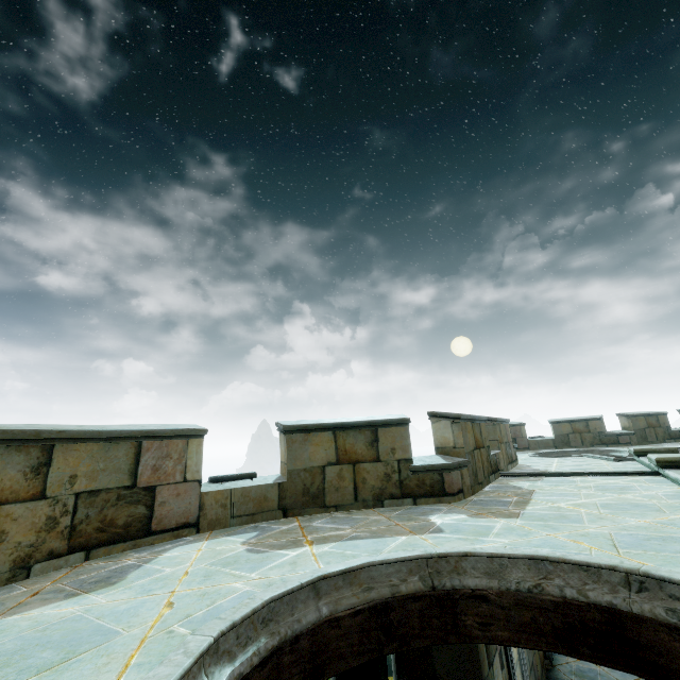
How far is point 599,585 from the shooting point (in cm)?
260

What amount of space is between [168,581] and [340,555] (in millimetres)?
1594

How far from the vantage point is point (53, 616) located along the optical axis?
2516mm

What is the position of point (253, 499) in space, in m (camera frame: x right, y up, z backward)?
(-1.34, -2.47, -5.26)

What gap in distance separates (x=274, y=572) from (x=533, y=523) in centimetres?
311

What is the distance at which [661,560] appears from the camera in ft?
9.06

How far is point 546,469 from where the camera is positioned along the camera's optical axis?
9.46 metres

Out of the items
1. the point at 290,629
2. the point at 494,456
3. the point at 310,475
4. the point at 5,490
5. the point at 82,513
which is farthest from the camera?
the point at 494,456

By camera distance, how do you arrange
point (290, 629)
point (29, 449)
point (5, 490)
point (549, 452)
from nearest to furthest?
1. point (290, 629)
2. point (5, 490)
3. point (29, 449)
4. point (549, 452)

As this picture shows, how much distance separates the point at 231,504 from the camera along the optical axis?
5.10 metres

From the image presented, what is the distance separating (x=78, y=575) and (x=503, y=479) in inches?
314

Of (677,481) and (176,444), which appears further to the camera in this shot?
(677,481)

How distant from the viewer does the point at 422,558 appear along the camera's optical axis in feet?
10.2

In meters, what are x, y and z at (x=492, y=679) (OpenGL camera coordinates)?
(2.32, -5.17, -5.18)

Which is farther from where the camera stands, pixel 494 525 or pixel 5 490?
pixel 494 525

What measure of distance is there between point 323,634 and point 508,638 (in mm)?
1541

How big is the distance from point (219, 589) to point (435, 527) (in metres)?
2.62

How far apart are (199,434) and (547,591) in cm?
446

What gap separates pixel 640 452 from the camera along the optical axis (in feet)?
30.2

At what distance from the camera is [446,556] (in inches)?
122

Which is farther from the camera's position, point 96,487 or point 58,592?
point 96,487

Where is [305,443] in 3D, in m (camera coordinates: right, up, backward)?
(-0.59, -1.77, -5.80)

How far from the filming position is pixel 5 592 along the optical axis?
121 inches
